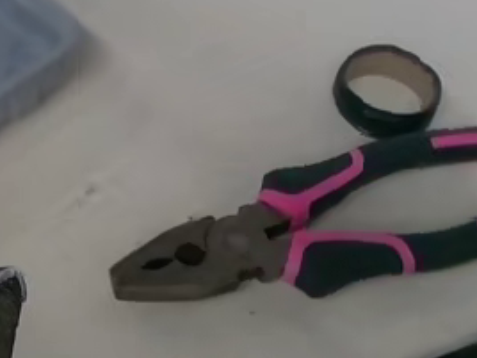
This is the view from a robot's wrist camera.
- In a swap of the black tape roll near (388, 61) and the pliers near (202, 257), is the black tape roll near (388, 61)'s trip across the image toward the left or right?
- Left
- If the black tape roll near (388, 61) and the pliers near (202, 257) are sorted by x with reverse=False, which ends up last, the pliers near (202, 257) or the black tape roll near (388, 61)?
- The black tape roll
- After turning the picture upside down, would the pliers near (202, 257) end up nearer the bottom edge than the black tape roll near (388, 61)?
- No
